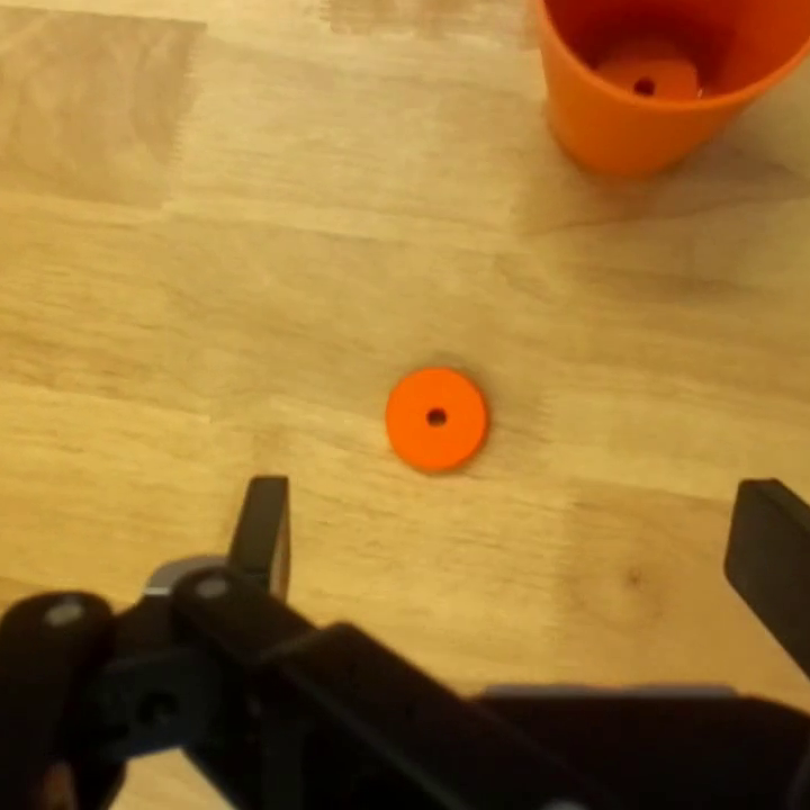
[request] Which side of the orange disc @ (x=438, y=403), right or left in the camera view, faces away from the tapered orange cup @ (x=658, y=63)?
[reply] left
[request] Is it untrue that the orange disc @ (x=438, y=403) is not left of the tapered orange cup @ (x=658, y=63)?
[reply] yes
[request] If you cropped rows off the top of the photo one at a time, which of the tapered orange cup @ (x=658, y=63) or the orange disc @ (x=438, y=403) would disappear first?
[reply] the tapered orange cup
